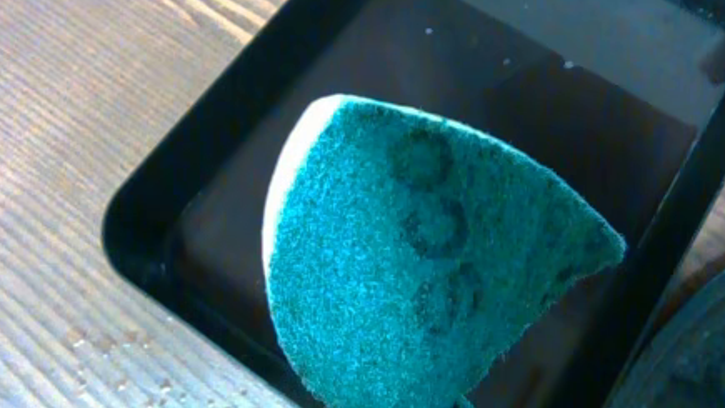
Q: From the camera's point of view, is the green scouring sponge seen at (x=429, y=280) more than 1 inch away? (yes/no)
A: yes
Q: In this picture, how far from the camera is the point at (x=624, y=59)?
A: roughly 10.2 inches
Q: Looking at this photo, what's the depth of the point at (x=464, y=207)?
A: roughly 2.9 inches
Q: Find the depth of the point at (x=719, y=94).
A: roughly 9.9 inches
Q: Depth estimate for the point at (x=420, y=90), please.
A: roughly 10.1 inches
Q: the depth at the point at (x=589, y=97)?
A: roughly 10.0 inches
Q: Tell which is farther away: the point at (x=314, y=270) or the point at (x=627, y=222).
A: the point at (x=627, y=222)
Q: How far is the green scouring sponge seen at (x=429, y=280) to the point at (x=420, y=90)?
A: roughly 7.8 inches
